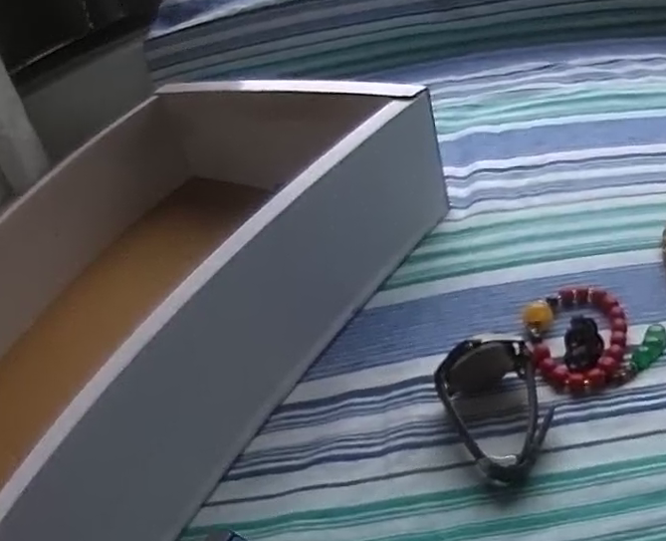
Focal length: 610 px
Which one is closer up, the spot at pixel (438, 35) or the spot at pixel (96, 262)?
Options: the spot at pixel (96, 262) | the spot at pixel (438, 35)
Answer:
the spot at pixel (96, 262)
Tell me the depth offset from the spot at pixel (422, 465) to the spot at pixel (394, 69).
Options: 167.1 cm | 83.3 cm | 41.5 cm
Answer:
41.5 cm
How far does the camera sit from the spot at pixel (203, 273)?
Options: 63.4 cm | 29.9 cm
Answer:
29.9 cm
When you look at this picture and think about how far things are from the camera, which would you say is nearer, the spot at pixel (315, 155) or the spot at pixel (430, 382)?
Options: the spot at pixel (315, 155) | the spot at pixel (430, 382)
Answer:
the spot at pixel (430, 382)
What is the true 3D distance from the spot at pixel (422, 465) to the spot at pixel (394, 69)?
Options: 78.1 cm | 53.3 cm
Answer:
53.3 cm
